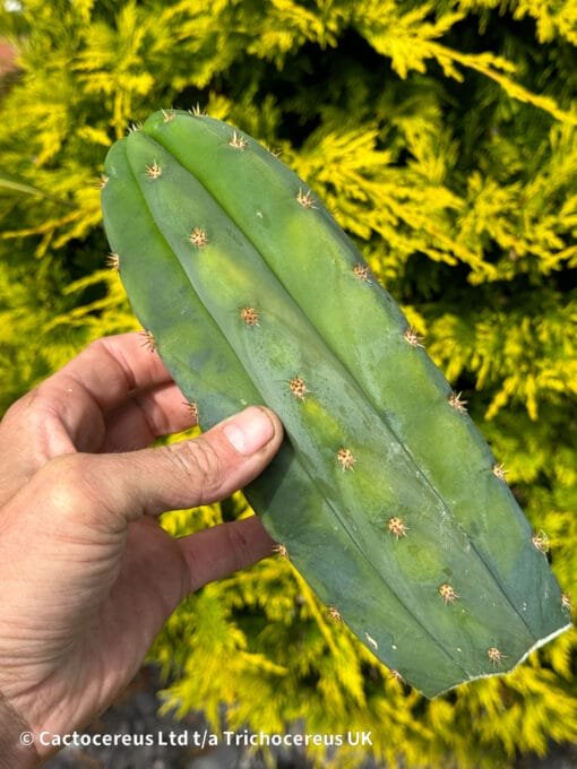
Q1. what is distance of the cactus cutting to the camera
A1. roughly 35.2 centimetres

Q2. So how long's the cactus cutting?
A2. roughly 22.0 centimetres

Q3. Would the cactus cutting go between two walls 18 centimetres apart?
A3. yep

